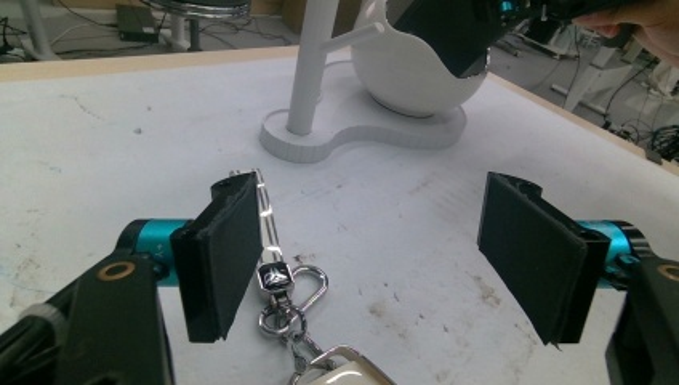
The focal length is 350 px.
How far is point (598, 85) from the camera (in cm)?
238.7
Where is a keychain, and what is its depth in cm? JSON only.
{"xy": [338, 366], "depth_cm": 14.4}
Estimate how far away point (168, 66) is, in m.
0.335
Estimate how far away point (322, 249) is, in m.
0.207
